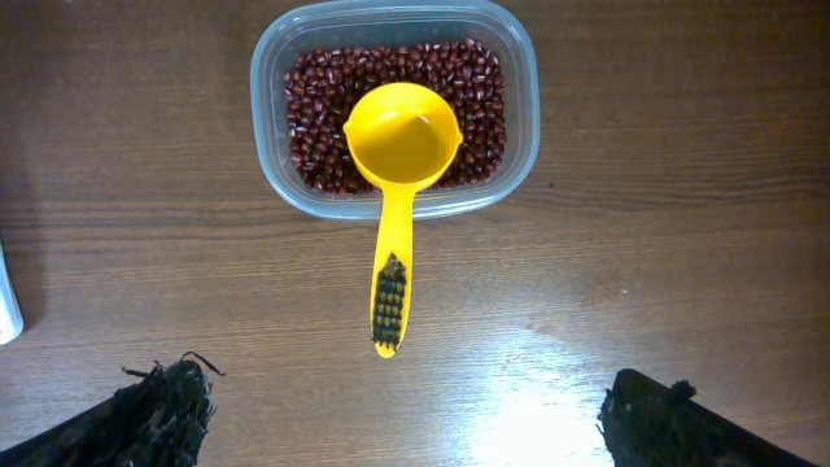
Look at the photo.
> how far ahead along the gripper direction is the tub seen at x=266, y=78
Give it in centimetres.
The along-axis distance from the fingertips to the tub seen at x=266, y=78 works out to 17.0 cm.
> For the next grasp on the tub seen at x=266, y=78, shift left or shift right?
From the hand's current position, the tub seen at x=266, y=78 is to the left.
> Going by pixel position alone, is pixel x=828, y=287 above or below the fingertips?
In the image, pixel x=828, y=287 is above the fingertips.
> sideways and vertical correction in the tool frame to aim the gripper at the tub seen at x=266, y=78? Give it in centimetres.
The alignment correction needed for the tub seen at x=266, y=78 in the tool frame is 8.0 cm left and 5.3 cm up.
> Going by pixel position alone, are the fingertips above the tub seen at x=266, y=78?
No.
